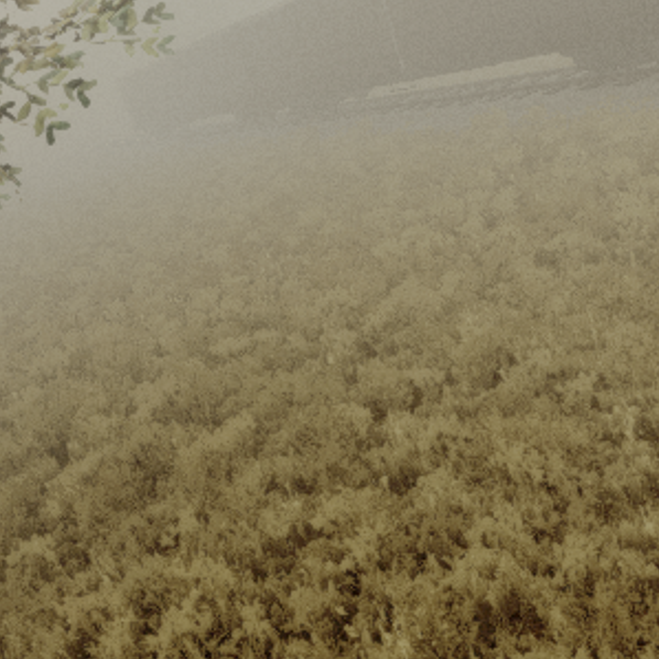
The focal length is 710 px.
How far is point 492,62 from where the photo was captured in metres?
19.4

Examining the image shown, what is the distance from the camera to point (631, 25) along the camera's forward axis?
16.2 metres

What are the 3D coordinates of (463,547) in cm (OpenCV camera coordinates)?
(107, 182, 673)

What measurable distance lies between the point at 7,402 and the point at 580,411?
895 cm

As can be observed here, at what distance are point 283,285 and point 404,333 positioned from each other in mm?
3596

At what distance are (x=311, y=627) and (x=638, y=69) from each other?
1625cm

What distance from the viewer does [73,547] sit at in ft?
25.3

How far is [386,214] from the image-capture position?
15153 millimetres

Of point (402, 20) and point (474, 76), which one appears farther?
point (474, 76)

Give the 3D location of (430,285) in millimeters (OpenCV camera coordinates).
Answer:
(1375, -696, 10641)

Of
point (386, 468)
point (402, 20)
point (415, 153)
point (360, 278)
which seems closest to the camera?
point (386, 468)

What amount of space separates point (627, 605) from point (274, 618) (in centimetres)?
263

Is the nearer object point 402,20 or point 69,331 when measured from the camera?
point 69,331

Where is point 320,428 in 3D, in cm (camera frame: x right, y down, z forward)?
(-16, 102, 792)

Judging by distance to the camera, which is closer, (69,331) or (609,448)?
(609,448)

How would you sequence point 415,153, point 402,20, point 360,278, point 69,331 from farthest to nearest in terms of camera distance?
point 402,20
point 415,153
point 69,331
point 360,278

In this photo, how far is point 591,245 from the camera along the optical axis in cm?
1085

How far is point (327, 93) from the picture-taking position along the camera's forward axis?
26.2 meters

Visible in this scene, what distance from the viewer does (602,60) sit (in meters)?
17.8

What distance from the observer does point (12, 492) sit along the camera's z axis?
8.53 metres

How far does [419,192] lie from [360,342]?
5902 millimetres

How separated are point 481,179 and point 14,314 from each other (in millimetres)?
11529

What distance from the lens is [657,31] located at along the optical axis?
1589 cm
